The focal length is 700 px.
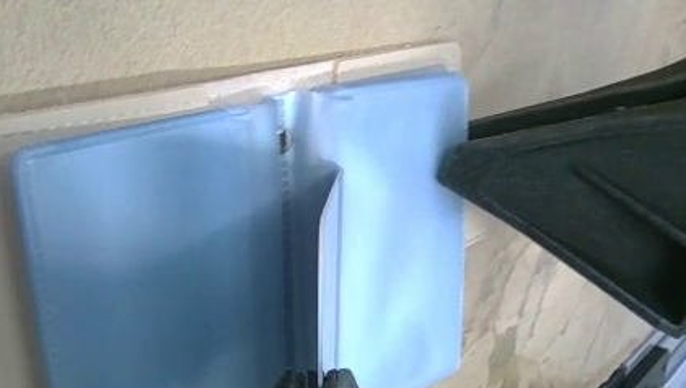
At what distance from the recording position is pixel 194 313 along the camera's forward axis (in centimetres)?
15.5

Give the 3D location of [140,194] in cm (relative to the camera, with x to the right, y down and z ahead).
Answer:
(-4.0, 0.0, 14.0)

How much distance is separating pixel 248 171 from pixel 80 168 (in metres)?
0.040

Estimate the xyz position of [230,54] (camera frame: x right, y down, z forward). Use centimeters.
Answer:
(-2.4, -3.0, 15.6)

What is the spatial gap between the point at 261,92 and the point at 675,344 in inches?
19.95

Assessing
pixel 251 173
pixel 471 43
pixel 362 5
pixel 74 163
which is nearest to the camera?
pixel 74 163

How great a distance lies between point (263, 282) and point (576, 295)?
24.0 cm

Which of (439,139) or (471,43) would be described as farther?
(471,43)

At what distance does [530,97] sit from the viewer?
0.884ft

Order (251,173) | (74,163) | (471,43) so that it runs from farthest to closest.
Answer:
(471,43), (251,173), (74,163)

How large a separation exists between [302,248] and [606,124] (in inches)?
3.38

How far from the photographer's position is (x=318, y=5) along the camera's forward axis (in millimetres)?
173

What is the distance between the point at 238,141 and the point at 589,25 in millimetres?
197

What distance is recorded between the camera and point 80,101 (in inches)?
5.11

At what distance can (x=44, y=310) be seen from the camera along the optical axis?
0.129 metres

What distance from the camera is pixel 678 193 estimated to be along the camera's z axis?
0.186 meters

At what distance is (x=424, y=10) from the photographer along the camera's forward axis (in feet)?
0.678

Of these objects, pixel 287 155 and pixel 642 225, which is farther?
pixel 642 225

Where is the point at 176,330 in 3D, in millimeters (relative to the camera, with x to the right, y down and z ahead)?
(-37, 30, 152)

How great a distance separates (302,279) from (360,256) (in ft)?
0.064

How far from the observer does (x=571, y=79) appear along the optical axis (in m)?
0.294

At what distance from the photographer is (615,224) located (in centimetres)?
19.3

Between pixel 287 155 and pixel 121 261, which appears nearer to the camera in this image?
pixel 121 261
